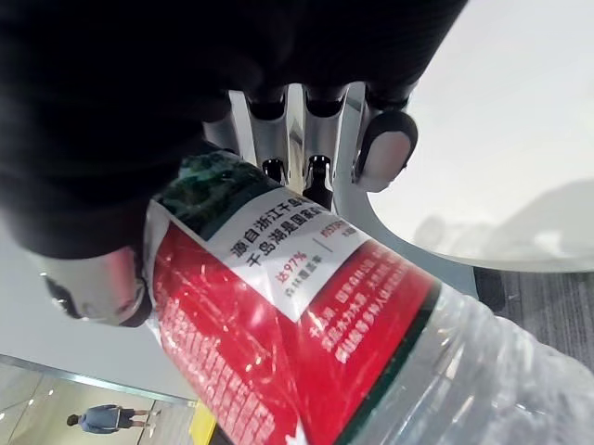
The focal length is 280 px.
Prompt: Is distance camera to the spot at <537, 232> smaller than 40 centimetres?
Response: yes

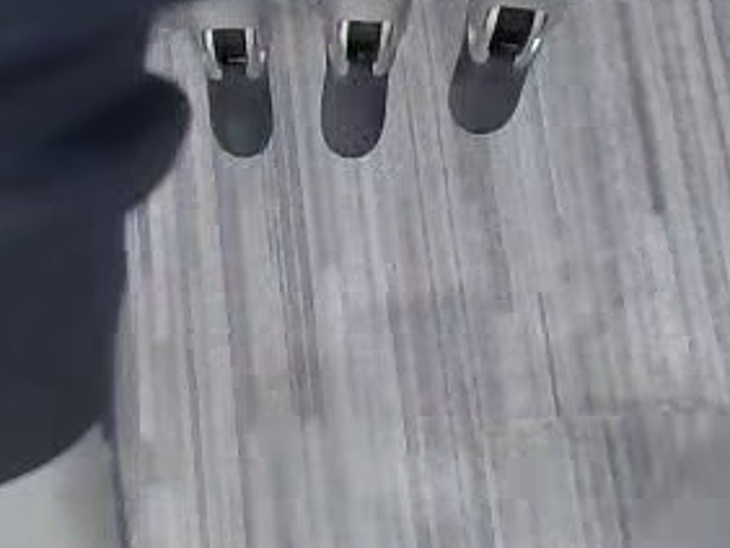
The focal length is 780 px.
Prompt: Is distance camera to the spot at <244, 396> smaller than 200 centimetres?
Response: yes

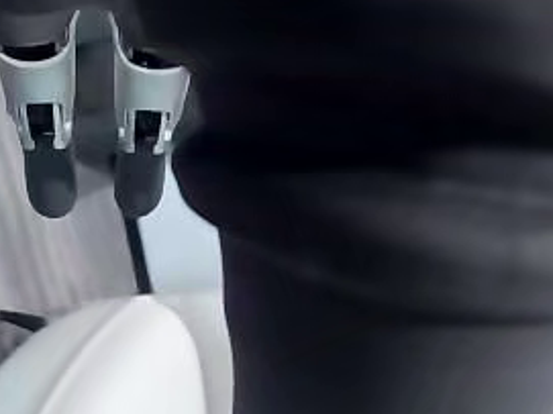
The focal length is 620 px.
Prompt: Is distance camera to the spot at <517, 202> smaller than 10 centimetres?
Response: yes

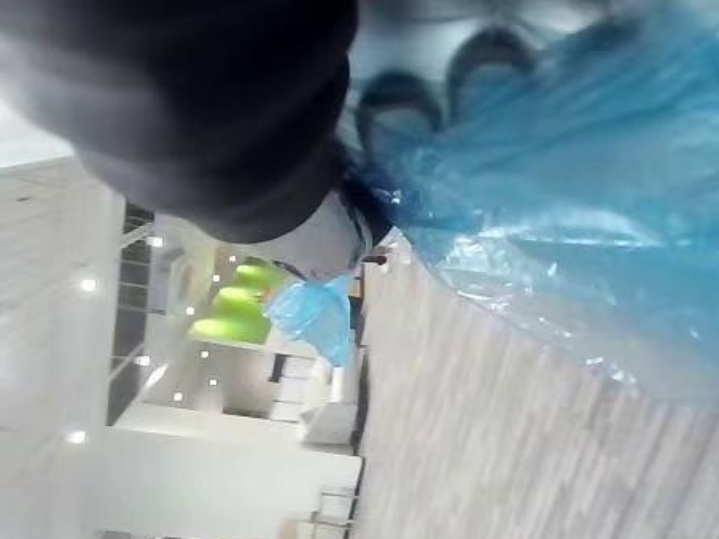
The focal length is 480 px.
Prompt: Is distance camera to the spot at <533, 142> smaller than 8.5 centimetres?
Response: no

